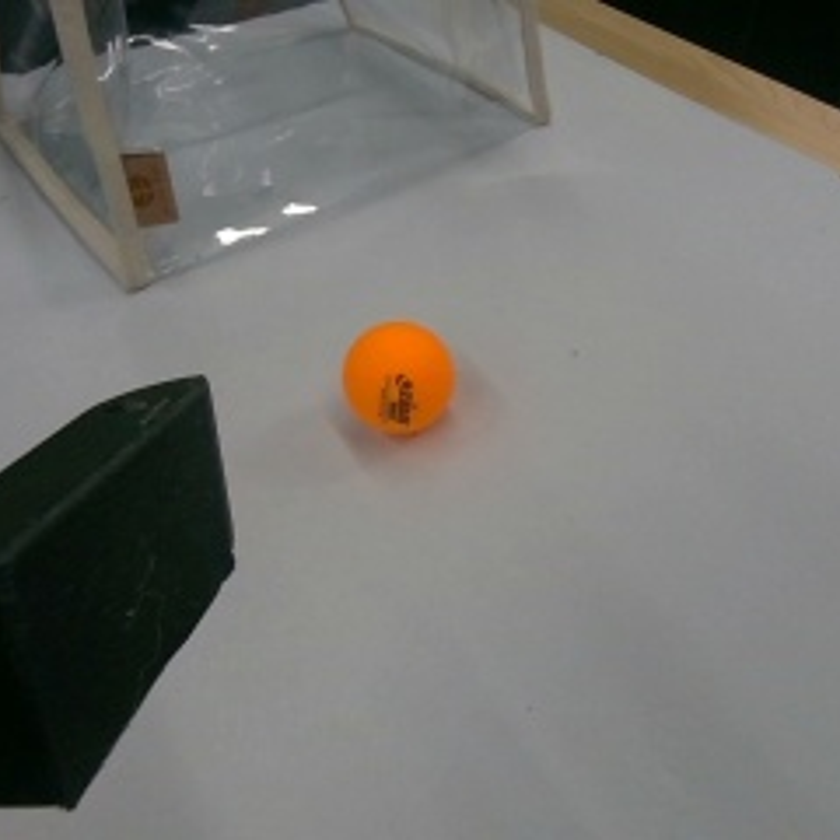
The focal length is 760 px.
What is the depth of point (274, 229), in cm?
37.1
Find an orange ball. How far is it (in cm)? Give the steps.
Pixel: (400, 362)
Endpoints: (344, 378), (453, 378)
Size in pixels = 453 - 344 = 109 px
Actual size ~ 3.8 cm
Distance from the camera = focal length * actual size / size in pixels = 760 * 3.8 / 109 = 26.5 cm
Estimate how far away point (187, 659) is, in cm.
22.3
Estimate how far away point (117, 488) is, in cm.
7.0
